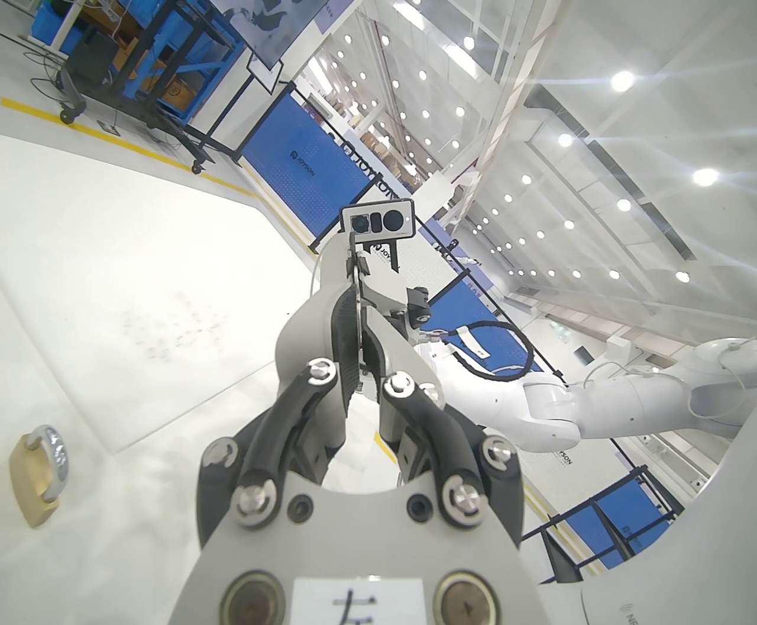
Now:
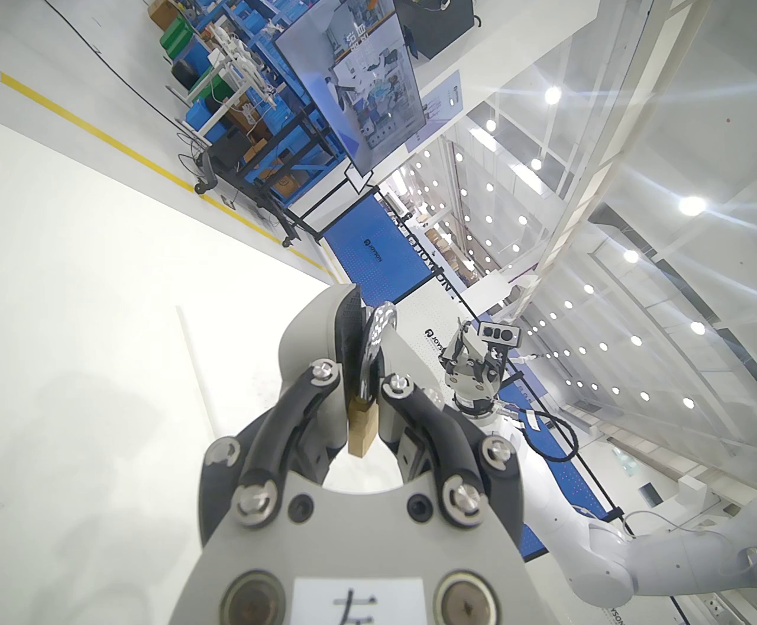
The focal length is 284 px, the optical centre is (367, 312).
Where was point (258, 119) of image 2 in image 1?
[122, 13]
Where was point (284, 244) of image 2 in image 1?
[194, 170]
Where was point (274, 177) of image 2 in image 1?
[159, 85]
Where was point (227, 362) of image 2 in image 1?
[81, 311]
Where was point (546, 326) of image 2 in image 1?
[489, 223]
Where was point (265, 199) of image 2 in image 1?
[155, 117]
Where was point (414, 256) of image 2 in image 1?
[352, 167]
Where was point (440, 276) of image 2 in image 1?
[381, 184]
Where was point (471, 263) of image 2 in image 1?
[412, 167]
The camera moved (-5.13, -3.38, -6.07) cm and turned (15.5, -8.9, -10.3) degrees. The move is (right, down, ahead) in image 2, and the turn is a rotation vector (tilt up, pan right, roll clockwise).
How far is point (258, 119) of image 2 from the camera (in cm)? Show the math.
Same point in image 1: (122, 13)
Lens distortion: too large to triangulate
Depth by eye ~ 273.6 cm
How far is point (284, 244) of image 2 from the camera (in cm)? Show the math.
Same point in image 1: (194, 170)
Lens distortion: small
Corrected for the turn = (194, 170) rotated by (-15.5, 8.9, 10.3) degrees = (279, 243)
Parallax in x = 279 - 284 = -5 px, too small to triangulate
Depth by eye ~ 282.3 cm
